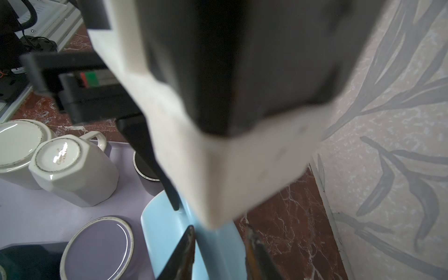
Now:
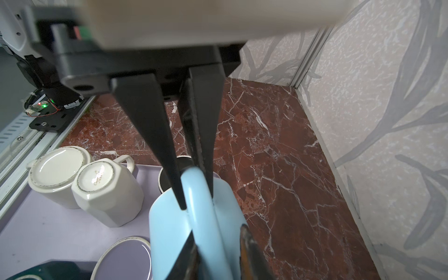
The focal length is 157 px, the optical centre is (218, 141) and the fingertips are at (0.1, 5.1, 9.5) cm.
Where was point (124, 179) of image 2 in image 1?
[93, 157]
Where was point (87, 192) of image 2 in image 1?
[49, 172]
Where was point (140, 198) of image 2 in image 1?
[115, 178]
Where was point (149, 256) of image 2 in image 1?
[126, 235]
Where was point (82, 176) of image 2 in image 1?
[40, 154]
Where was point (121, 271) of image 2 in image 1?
[96, 250]
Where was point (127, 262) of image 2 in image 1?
[102, 242]
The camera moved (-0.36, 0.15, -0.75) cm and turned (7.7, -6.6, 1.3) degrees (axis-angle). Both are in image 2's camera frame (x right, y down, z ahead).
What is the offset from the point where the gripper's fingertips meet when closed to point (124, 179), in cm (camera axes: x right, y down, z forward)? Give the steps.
Same point in image 1: (93, 157)
Lens distortion: small
With the camera's turn undone = (93, 157) rotated by (-7.7, 6.6, -1.3) degrees = (118, 179)
Shift in x = 118 - 124 = -6 px, too small to triangulate
Estimated depth ~ 24.6 cm
Right of the camera ~ -14.8 cm
Down from the camera ~ 5.6 cm
Offset = (right, down, depth) - fingertips = (-14.8, 5.6, 24.6) - (0.1, 5.1, 9.5) = (-14.9, 0.5, 15.1) cm
Between the fingers? no
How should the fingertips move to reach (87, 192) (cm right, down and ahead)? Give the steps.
Same point in image 1: (49, 172)
Lens distortion: small
With the camera's turn undone = (49, 172) rotated by (-7.7, 6.6, -1.3) degrees = (80, 193)
Shift in x = 80 - 87 = -7 px, too small to triangulate
Estimated depth ~ 21.4 cm
Right of the camera ~ -17.9 cm
Down from the camera ~ 6.5 cm
Offset = (right, down, depth) - fingertips = (-17.9, 6.5, 21.4) - (0.1, 5.1, 9.5) = (-18.0, 1.4, 11.9) cm
Between the fingers? no
